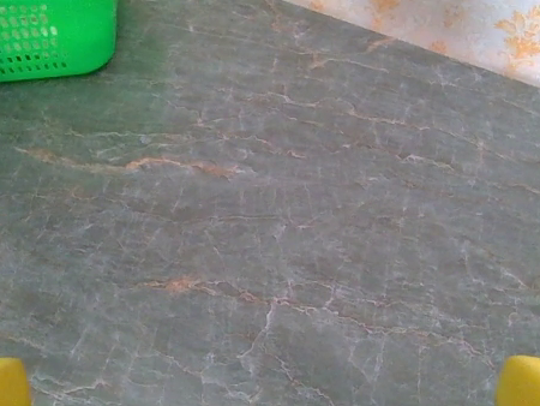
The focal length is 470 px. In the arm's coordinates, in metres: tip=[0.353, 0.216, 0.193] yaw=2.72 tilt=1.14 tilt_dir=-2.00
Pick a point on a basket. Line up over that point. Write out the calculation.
Basket: pixel (53, 31)
Spot straight below the gripper: below the picture
Gap right in the picture ≈ -0.167 m
Gap up in the picture ≈ 0.312 m
Picture right, in the arm's axes = (cos(yaw), sin(yaw)) = (cos(2.72), sin(2.72)) = (-0.912, 0.409)
Picture up, in the arm's axes = (-sin(yaw), cos(yaw)) = (-0.409, -0.912)
Move = gap right × picture right + gap up × picture up = -0.167 × (-0.912, 0.409) + 0.312 × (-0.409, -0.912) = (0.025, -0.353) m
Goal = tip + move = (0.353, 0.216) + (0.025, -0.353) = (0.378, -0.137) m
Distance to move = √(0.025² + (-0.353)²) = 0.354 m
Already lined up (within 0.02 m)? 0.354 ≥ 0.02, so no
